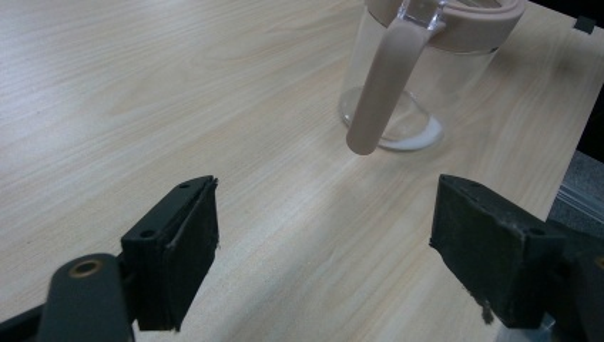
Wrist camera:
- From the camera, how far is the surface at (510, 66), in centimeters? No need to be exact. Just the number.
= 31
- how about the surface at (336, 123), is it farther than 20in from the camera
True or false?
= False
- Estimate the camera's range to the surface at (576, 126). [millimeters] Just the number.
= 258
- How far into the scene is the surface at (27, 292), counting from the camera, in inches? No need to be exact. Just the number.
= 5
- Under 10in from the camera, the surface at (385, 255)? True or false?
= True
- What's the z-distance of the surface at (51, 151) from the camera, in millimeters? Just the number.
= 175
